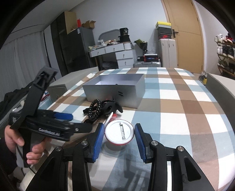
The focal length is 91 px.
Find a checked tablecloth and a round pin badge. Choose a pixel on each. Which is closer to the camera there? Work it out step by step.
Checked tablecloth: pixel (176, 117), depth ≈ 17.4 cm
Round pin badge: pixel (119, 133), depth ≈ 11.8 cm
Depths: 11.8 < 17.4
Closer to the camera: round pin badge
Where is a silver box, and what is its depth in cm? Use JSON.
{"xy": [114, 91], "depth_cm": 23.1}
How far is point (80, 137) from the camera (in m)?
0.176
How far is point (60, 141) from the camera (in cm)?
16.8
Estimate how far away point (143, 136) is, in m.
0.088
